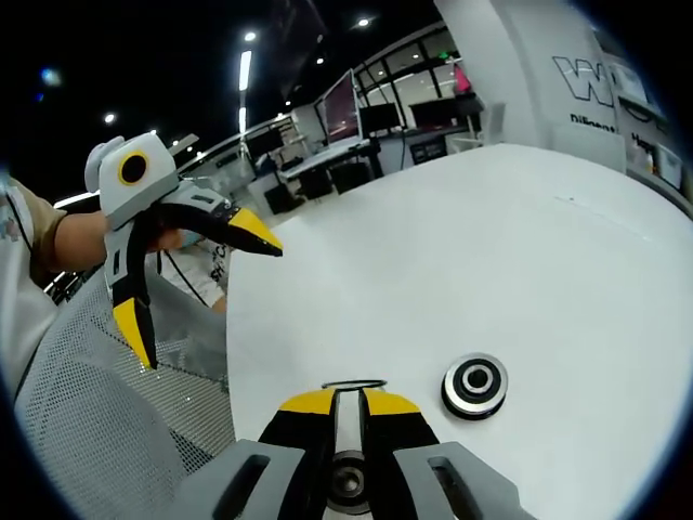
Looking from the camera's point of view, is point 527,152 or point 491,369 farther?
point 527,152

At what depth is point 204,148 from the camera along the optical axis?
346.5cm

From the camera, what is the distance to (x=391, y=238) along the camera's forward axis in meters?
0.316

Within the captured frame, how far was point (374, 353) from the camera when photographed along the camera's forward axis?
0.178m

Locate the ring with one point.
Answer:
[352,384]

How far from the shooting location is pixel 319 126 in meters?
4.120

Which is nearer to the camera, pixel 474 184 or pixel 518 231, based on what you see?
pixel 518 231

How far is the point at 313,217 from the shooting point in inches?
19.86

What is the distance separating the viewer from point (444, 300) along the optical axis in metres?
0.197

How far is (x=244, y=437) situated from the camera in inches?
5.43

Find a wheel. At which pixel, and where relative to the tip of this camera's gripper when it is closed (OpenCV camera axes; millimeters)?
(475, 384), offset (72, 4, -14)

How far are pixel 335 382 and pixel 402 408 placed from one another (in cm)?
9.7

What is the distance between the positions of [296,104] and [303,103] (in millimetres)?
166

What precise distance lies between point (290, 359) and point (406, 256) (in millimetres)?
176

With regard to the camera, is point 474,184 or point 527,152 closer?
point 474,184

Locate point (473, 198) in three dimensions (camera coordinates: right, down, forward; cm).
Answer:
(22.0, -13.5, 34.8)

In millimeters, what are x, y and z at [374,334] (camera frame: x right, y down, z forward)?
(21, 52, 194)

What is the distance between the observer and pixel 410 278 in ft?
0.775

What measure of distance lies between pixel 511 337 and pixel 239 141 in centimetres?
508.3
